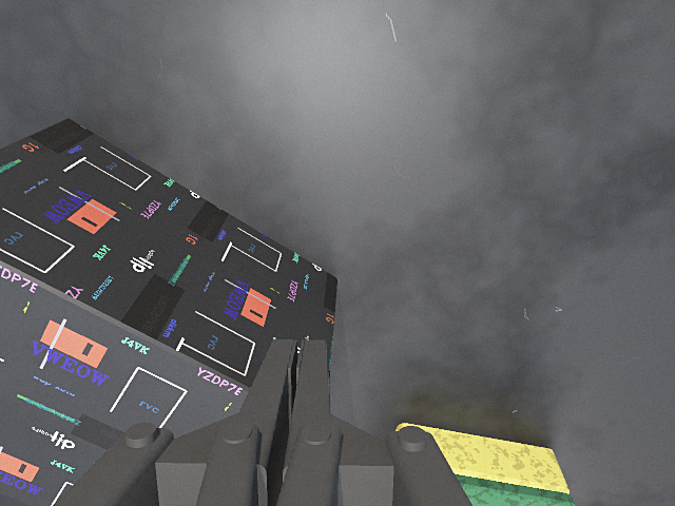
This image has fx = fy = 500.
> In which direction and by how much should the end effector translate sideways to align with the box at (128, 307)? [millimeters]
41 millimetres left
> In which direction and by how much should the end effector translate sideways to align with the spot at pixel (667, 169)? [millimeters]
119 millimetres right
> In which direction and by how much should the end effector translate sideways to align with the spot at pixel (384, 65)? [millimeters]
23 millimetres right
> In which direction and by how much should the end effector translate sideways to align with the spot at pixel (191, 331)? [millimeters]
28 millimetres left
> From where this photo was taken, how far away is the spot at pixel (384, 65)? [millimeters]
158 millimetres
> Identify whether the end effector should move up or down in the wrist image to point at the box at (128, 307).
up
